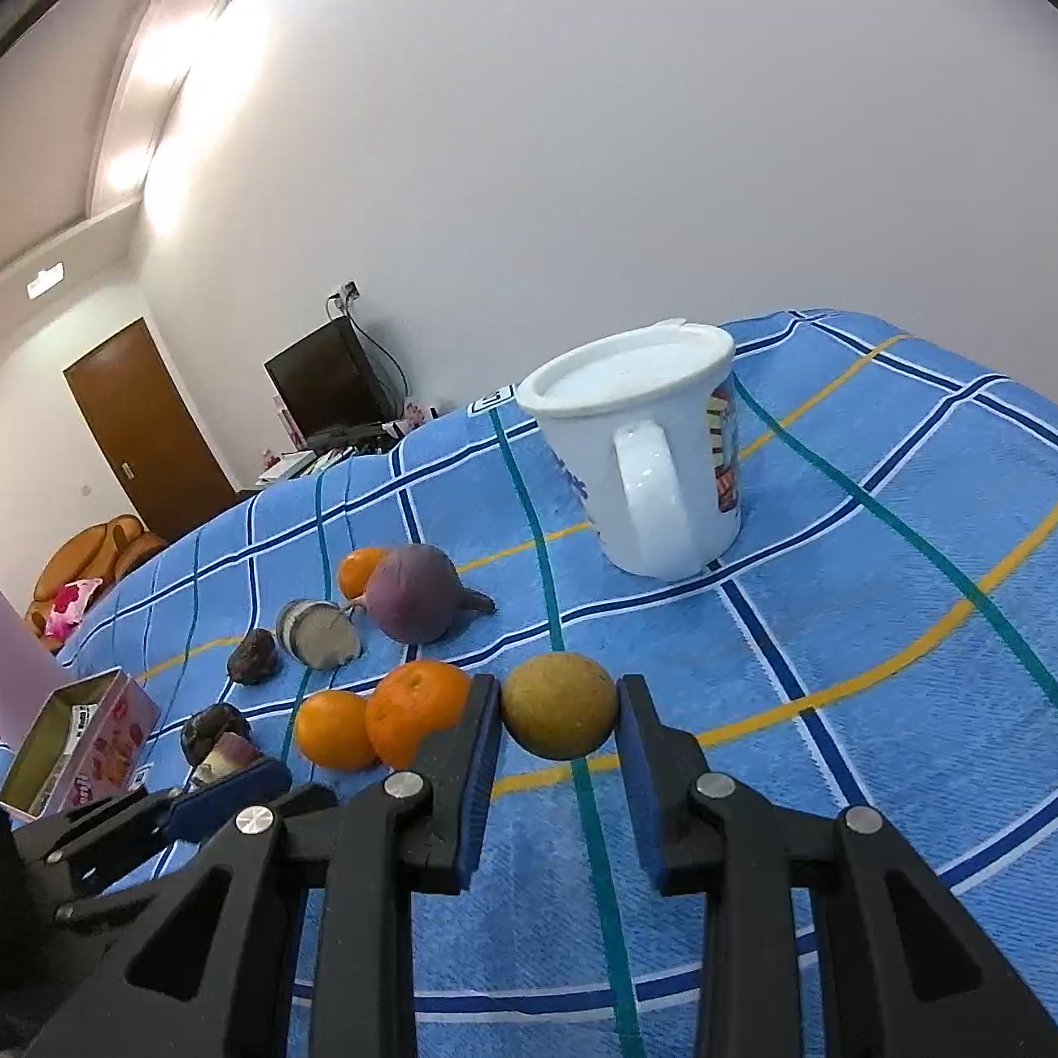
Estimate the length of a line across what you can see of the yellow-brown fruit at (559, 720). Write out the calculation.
Actual size ≈ 2.5 cm
Opposite edges: (559, 651), (559, 761)
Size in pixels = 761 - 651 = 110 px
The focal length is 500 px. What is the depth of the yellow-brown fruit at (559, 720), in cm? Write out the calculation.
Distance from the camera = focal length × actual size / size in pixels = 500 × 2.5 / 110 = 11.4 cm
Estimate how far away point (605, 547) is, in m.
0.247
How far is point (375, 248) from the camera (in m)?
1.366
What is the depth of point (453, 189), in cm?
108.5
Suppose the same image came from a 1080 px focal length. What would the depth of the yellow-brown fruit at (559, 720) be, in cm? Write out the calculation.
Distance from the camera = focal length × actual size / size in pixels = 1080 × 2.5 / 110 = 24.5 cm
